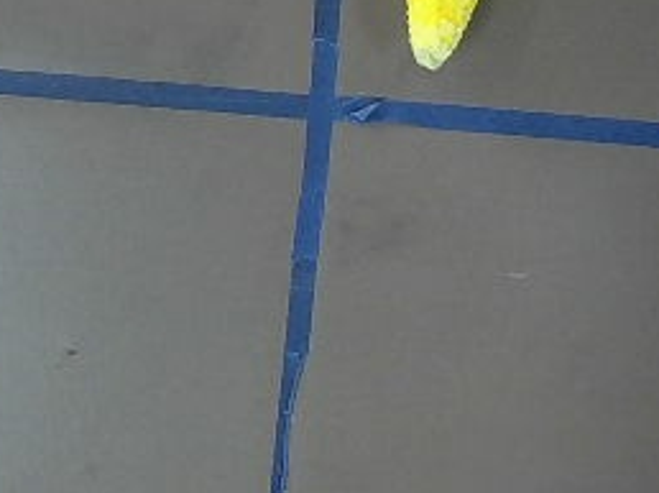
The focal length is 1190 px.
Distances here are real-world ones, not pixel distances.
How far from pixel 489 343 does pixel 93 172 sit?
0.573ft

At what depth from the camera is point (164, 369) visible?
48.6cm

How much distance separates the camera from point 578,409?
497 millimetres

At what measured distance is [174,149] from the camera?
467 millimetres

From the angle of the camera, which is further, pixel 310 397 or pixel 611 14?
pixel 310 397

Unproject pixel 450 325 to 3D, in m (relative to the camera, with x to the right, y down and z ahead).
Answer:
(0.049, 0.032, 0.487)

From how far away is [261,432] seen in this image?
1.621 ft

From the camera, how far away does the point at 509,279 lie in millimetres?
484

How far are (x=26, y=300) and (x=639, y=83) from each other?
259 mm

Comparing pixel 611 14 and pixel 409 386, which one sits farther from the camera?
pixel 409 386

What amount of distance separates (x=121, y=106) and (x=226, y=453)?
0.493 ft

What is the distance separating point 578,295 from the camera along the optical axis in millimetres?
486

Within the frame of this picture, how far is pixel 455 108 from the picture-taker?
0.47m

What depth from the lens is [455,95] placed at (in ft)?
1.53

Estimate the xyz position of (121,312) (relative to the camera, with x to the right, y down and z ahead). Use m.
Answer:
(-0.085, 0.027, 0.480)

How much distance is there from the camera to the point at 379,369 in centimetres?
49.0

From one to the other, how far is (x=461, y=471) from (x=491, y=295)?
0.254 ft

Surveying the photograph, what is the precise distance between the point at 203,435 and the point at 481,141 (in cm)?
16.6

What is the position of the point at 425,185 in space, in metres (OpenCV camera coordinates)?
(0.038, -0.024, 0.474)

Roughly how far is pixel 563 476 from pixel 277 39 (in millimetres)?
218
